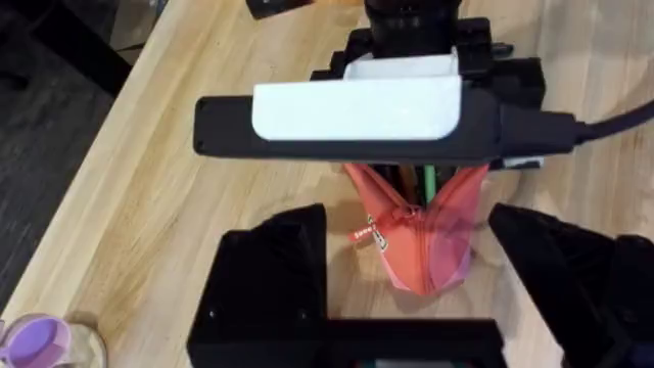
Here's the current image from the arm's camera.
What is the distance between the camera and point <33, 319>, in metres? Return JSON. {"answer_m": 0.374}
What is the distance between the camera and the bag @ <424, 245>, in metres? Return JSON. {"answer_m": 0.319}
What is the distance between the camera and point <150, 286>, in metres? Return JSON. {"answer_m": 0.439}
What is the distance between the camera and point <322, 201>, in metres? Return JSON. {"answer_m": 0.433}
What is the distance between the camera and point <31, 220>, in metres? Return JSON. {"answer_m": 1.576}
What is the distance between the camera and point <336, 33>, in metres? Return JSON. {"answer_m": 0.509}
